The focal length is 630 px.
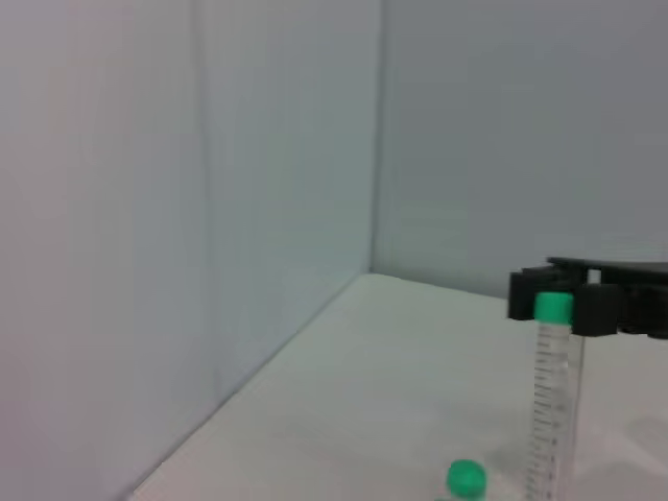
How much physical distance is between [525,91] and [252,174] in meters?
0.350

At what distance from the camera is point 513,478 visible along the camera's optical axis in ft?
1.669

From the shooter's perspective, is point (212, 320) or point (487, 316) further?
point (487, 316)

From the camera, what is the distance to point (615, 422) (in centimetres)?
58.2

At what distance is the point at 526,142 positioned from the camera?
0.726 meters

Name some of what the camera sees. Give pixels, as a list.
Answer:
- test tube (555, 398)

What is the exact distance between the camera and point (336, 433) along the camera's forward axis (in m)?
0.547

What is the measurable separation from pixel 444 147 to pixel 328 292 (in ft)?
0.733

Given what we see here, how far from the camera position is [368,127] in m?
0.746

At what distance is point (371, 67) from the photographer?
71.1 centimetres

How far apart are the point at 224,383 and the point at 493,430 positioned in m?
0.241

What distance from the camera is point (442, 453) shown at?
1.743ft

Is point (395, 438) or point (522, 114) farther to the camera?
point (522, 114)

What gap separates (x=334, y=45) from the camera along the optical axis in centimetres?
61.6

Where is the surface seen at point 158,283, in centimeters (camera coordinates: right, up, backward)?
(-11.9, -2.1, -44.8)

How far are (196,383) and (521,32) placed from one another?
0.491m

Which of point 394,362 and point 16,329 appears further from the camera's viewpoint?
point 394,362

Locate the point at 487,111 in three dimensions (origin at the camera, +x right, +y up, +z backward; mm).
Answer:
(183, 162, -729)
